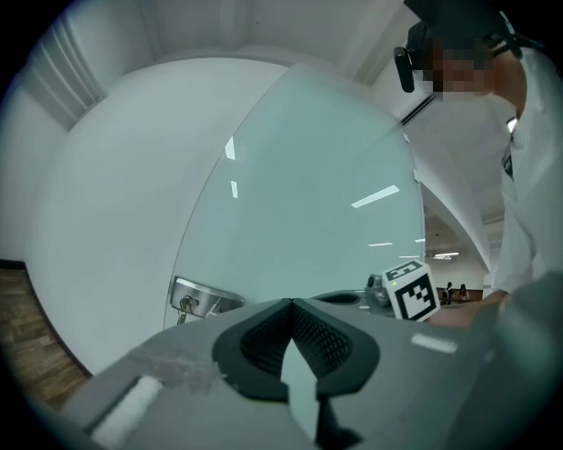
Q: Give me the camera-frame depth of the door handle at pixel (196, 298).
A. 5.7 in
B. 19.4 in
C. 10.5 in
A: C. 10.5 in
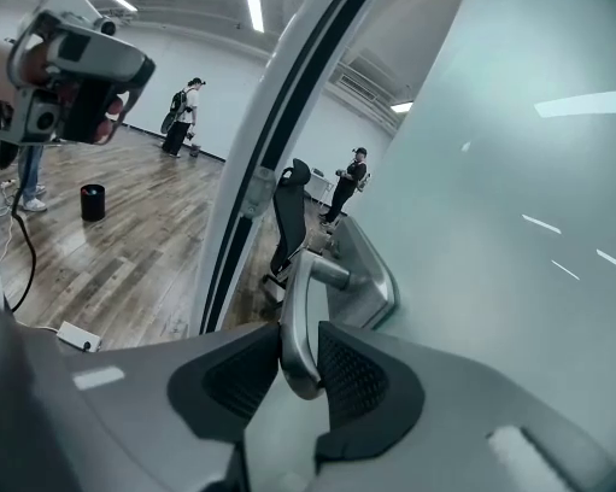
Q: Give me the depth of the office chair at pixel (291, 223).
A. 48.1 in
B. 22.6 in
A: A. 48.1 in
